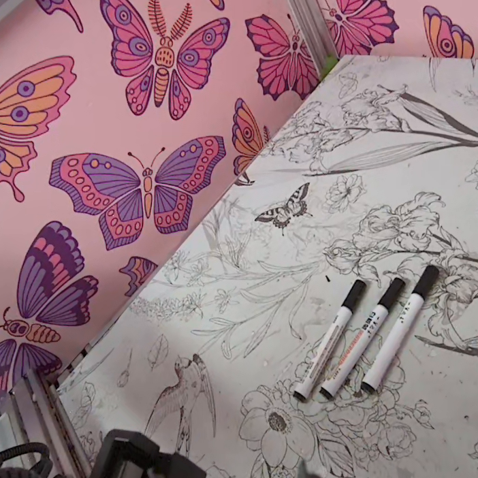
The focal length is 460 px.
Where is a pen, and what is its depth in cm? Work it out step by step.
Position in the image: (400, 332)
Opposite edges: (366, 391), (434, 266)
Size in the image = √((434 - 366)² + (391 - 266)²) = 142 px
True size ≈ 13.7 cm
Depth = focal length · true size / size in the image = 460 · 13.7 / 142 = 44.4 cm
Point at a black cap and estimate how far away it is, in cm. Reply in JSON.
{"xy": [427, 281], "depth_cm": 45.7}
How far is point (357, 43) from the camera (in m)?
0.796
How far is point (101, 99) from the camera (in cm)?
66.5
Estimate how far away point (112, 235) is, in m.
0.736
